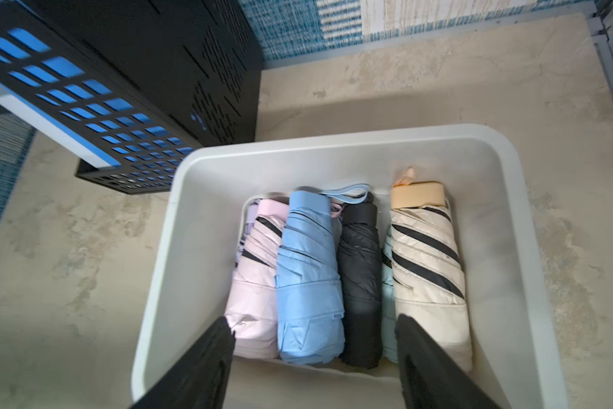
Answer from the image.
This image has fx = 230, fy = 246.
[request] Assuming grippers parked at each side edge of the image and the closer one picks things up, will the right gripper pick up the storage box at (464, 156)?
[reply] yes
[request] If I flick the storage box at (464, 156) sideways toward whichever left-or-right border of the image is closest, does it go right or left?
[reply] right
